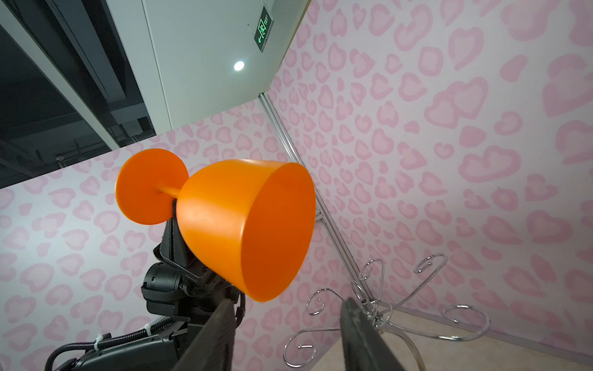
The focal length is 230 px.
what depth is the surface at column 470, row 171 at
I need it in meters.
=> ~0.500 meters
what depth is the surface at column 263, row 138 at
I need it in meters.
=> ~0.980 meters
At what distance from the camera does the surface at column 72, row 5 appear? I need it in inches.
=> ~64.9 inches
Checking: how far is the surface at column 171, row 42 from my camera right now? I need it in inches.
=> ~72.6 inches
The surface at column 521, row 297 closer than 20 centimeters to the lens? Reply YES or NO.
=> NO
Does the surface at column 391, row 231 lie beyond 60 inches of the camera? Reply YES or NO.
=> NO
